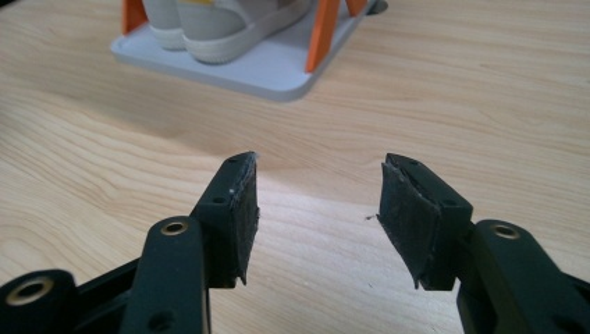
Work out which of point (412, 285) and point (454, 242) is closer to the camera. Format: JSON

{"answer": "point (454, 242)"}

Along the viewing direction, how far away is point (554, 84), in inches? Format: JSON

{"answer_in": 9.3}

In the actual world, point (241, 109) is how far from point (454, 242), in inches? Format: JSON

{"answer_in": 8.4}

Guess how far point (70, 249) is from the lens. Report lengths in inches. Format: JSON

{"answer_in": 7.4}

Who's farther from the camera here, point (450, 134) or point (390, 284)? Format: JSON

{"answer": "point (450, 134)"}

